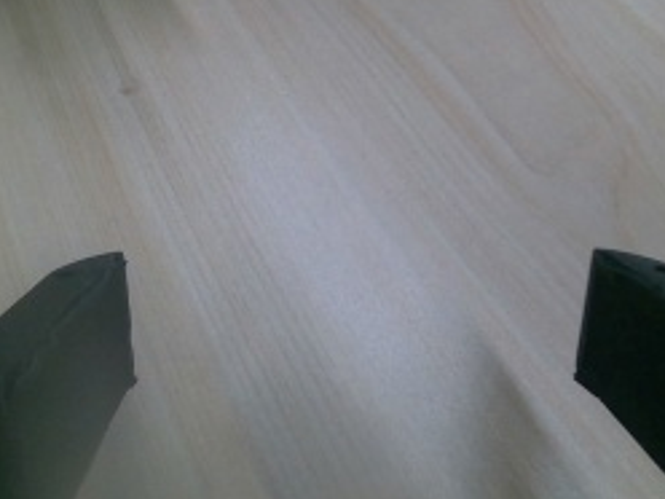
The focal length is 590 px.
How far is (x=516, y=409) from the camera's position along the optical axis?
12.5 cm

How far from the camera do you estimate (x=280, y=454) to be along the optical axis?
0.120m

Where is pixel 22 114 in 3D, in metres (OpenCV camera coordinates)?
(-0.086, -0.038, 0.157)

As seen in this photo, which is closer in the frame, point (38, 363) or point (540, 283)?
point (38, 363)

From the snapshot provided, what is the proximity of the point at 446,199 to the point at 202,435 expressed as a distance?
0.262 feet

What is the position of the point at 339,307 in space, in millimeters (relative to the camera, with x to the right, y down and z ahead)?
(1, 13, 134)

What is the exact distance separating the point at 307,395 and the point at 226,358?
2.0cm

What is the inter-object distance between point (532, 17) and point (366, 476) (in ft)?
0.450

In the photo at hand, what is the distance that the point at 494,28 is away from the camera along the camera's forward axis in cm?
17.2

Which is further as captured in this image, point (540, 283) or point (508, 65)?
point (508, 65)

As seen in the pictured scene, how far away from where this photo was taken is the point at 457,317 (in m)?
0.134

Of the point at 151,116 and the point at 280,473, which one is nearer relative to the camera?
the point at 280,473

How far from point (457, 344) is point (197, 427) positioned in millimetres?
59

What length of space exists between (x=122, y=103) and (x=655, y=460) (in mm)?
146

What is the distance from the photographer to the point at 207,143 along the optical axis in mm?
153

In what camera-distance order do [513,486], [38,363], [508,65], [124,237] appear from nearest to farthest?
[38,363] < [513,486] < [124,237] < [508,65]

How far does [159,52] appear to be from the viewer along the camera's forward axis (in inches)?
6.58

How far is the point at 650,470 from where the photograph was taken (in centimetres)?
12.0

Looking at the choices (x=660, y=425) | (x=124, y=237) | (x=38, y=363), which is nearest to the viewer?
(x=38, y=363)

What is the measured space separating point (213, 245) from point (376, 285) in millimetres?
40

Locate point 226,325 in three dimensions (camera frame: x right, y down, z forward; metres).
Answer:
(-0.024, 0.017, 0.132)

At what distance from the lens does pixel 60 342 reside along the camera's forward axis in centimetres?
5.7

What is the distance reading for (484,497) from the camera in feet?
0.386
